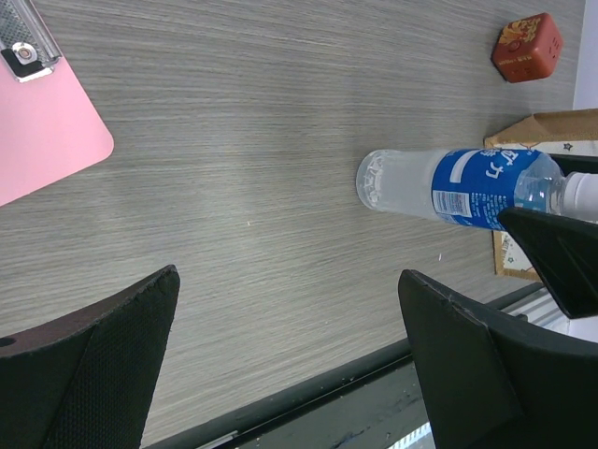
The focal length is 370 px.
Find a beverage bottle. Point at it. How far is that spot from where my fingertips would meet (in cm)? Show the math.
Where the fingertips would meet: at (291, 271), depth ≈ 14.9 cm
Beverage bottle: at (460, 186), depth ≈ 28.1 cm
Forward = object depth - fingertip depth = 28.1 - 14.9 = 13.2 cm
Right of the fingertips ≈ 12.7 cm
Down from the fingertips ≈ -4.9 cm
Total distance = √(forward² + right² + down²) = √(13.2² + 12.7² + (-4.9)²) = 19.0 cm
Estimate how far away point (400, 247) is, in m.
0.43
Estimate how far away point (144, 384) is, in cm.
11.3
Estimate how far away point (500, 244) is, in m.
0.55
